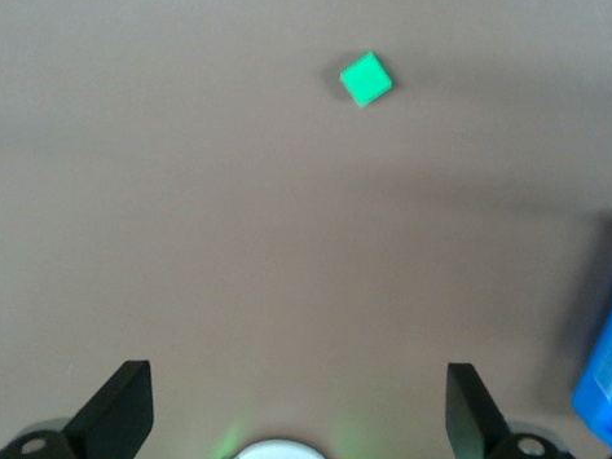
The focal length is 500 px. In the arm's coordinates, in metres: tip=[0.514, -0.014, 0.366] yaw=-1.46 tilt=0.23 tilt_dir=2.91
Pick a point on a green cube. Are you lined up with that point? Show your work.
Green cube: at (366, 78)
Going straight down, the gripper lands at: (348, 159)
Offset right in the picture ≈ 0.018 m
Offset up in the picture ≈ 0.083 m
Picture right, in the arm's axes = (cos(yaw), sin(yaw)) = (cos(-1.46), sin(-1.46)) = (0.111, -0.994)
Picture up, in the arm's axes = (-sin(yaw), cos(yaw)) = (0.994, 0.111)
Move = offset right × picture right + offset up × picture up = 0.018 × (0.111, -0.994) + 0.083 × (0.994, 0.111) = (0.085, -0.009) m
Goal = tip + move = (0.514, -0.014) + (0.085, -0.009) = (0.599, -0.023) m
Length of the move = √(0.085² + (-0.009)²) = 0.085 m
Lined up (within 0.02 m)? 0.085 ≥ 0.02, so no
